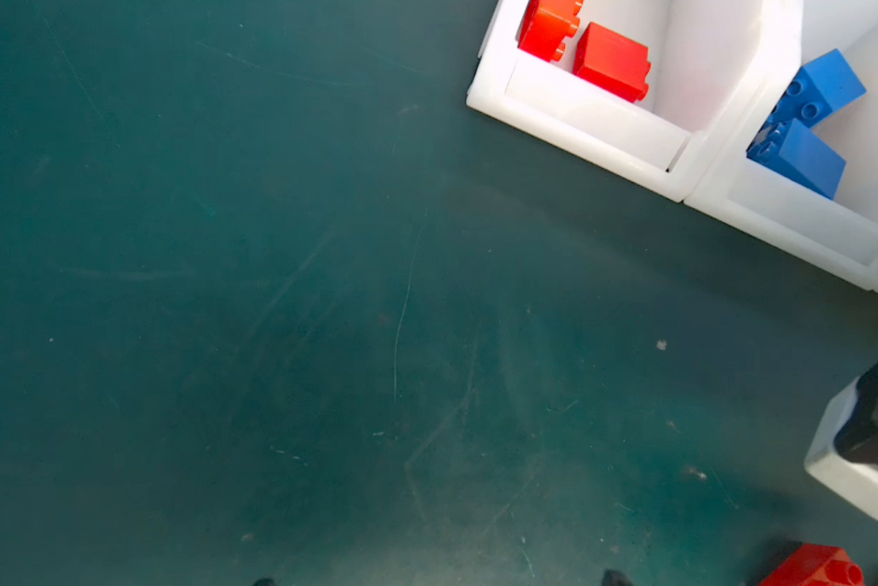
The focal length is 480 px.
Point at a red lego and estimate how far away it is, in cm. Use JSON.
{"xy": [612, 60], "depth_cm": 26.4}
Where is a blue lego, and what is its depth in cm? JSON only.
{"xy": [789, 149], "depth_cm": 25.9}
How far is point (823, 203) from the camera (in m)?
0.237
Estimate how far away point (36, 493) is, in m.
0.169
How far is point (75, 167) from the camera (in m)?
0.201
